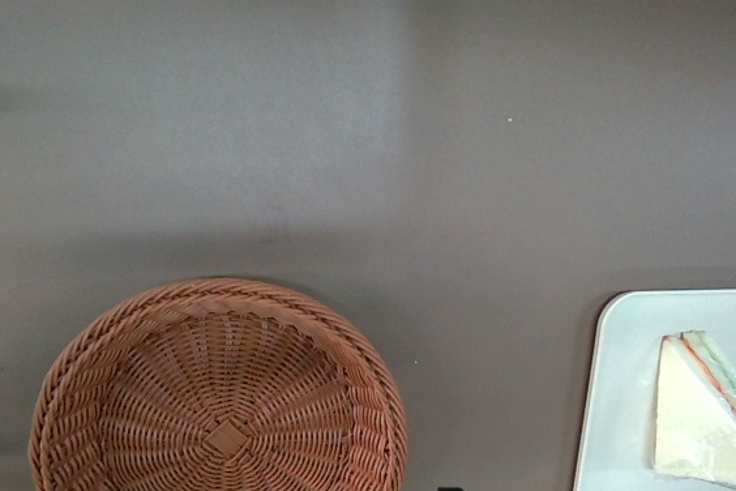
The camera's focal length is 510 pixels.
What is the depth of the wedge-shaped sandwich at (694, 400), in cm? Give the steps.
Real span ≈ 13.8 cm
Endpoints: (694, 332), (694, 477)
Span in pixels = 477 - 332 = 145 px
Depth = focal length × real span / span in pixels = 510 × 13.8 / 145 = 48.5 cm
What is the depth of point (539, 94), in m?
0.418
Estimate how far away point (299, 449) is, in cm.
45.4
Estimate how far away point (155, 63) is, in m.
0.377
